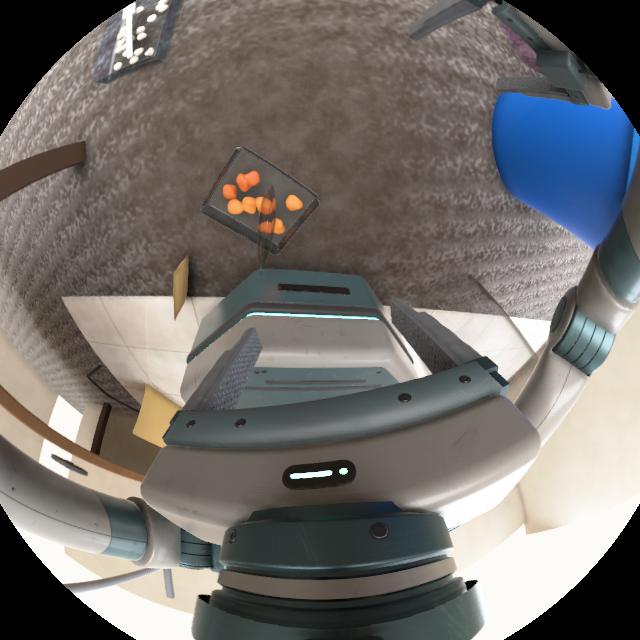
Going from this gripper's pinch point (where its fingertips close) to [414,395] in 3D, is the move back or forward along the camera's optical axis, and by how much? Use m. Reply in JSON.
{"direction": "back", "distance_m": 0.141}

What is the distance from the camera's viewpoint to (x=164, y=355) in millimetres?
650

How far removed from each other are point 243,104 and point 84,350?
44.28 inches

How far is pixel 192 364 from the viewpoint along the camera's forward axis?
0.40 m

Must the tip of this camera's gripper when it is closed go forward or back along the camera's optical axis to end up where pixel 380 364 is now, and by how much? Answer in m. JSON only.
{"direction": "forward", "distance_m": 0.131}

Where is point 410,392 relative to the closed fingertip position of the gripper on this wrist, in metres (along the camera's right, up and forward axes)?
(0.027, -0.020, -0.139)

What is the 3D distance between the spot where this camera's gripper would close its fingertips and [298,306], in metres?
0.17

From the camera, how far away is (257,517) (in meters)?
0.04

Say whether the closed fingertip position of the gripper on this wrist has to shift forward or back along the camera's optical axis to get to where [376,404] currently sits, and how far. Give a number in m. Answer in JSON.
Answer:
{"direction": "back", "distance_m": 0.140}

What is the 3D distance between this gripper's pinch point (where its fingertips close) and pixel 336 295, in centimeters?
21.5

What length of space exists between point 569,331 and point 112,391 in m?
1.71

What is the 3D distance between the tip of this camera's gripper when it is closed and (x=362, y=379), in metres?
0.20

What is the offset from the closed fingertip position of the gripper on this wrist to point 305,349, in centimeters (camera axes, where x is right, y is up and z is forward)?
(-2.4, -3.7, 10.6)

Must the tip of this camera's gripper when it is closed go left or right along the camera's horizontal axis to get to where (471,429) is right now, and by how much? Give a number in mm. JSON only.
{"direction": "right", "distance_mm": 38}

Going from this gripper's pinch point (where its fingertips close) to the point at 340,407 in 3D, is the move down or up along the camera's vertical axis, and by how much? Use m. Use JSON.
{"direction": "down", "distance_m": 0.025}

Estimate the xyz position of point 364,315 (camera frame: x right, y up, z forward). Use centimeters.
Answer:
(7.9, 0.8, 38.8)

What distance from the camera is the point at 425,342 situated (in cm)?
12.7

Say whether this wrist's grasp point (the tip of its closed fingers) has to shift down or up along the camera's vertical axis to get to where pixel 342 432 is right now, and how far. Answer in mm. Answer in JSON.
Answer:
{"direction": "down", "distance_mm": 29}

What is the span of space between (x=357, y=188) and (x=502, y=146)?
372 millimetres

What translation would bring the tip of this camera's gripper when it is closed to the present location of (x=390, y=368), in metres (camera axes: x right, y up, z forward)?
(0.114, -0.076, 0.144)
